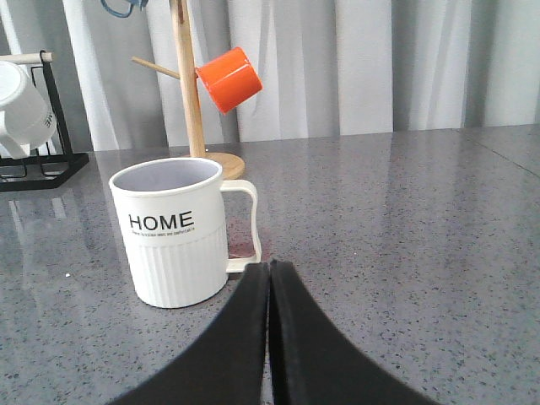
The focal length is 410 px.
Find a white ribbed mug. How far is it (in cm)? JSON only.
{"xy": [170, 206], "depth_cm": 28.5}
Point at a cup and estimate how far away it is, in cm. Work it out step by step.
Pixel: (27, 117)
Edge pixels: (28, 76), (28, 155)
Apparent size = 155 − 76 = 79 px
True size ≈ 10.8 cm
Distance from the camera = focal length × true size ÷ apparent size = 410 × 10.8 ÷ 79 = 56.1 cm
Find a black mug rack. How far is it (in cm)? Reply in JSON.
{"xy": [47, 169], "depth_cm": 65.1}
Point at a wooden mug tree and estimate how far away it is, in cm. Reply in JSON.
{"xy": [233, 164], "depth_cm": 61.2}
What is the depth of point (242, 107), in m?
0.754
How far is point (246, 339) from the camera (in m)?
0.075
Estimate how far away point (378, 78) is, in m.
0.725
